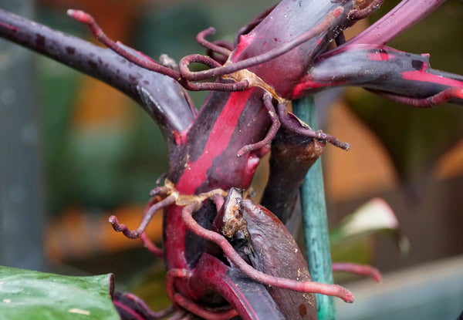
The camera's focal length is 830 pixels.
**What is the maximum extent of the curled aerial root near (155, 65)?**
about 5.3 cm

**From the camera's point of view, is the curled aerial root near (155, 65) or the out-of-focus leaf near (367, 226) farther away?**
the out-of-focus leaf

